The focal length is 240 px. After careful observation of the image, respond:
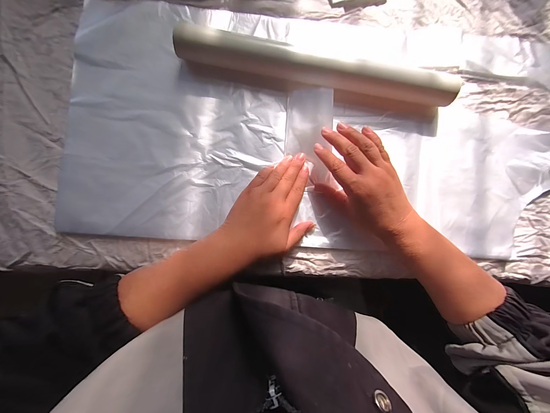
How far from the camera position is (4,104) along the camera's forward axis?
0.295 meters

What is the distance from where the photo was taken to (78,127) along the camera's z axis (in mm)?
296

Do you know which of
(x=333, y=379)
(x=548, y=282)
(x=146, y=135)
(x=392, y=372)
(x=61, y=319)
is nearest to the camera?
(x=333, y=379)

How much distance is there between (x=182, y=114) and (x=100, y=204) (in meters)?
0.150

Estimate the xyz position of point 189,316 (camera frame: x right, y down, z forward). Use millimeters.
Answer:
(-77, 98, 213)

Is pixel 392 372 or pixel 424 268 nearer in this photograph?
pixel 392 372

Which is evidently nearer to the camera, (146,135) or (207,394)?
(207,394)

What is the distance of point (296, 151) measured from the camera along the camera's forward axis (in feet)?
1.056

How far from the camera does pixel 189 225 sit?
30.0 centimetres

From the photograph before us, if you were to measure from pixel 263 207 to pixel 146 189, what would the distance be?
15.2cm

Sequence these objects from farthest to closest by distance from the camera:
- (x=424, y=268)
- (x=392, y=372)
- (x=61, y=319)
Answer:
1. (x=424, y=268)
2. (x=392, y=372)
3. (x=61, y=319)

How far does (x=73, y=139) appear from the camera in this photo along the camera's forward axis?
11.67 inches

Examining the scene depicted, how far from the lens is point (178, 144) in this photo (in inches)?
12.19

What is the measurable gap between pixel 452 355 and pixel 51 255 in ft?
1.595

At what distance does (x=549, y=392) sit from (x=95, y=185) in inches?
19.23

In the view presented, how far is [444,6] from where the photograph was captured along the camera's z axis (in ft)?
1.169

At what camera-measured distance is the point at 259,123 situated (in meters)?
0.322

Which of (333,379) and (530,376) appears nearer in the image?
(333,379)

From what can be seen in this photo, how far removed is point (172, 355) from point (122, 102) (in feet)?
0.986

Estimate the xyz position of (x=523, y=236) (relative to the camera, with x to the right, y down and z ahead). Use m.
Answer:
(0.350, 0.042, 0.336)

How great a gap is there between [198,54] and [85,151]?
18.5 cm

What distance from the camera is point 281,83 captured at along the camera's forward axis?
0.322m

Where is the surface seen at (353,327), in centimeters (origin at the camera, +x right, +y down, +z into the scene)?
(7.7, 11.8, 23.3)
